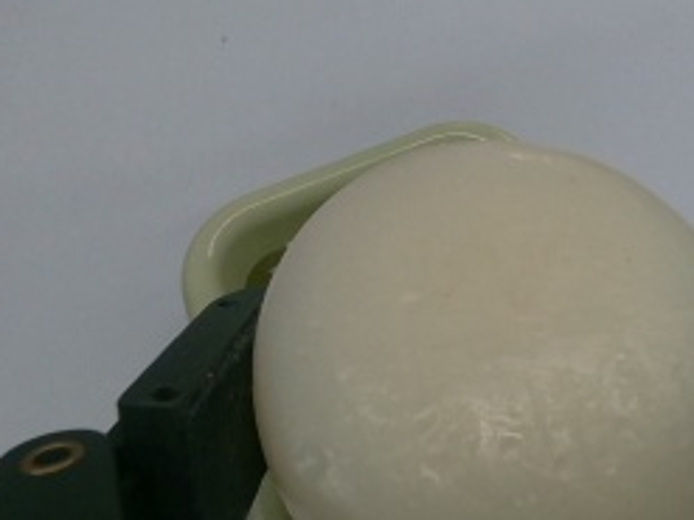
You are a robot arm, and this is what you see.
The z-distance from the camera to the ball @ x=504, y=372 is 0.06 m.
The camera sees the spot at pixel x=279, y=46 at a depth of 0.21 m.
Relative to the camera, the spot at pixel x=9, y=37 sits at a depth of 0.23 m.
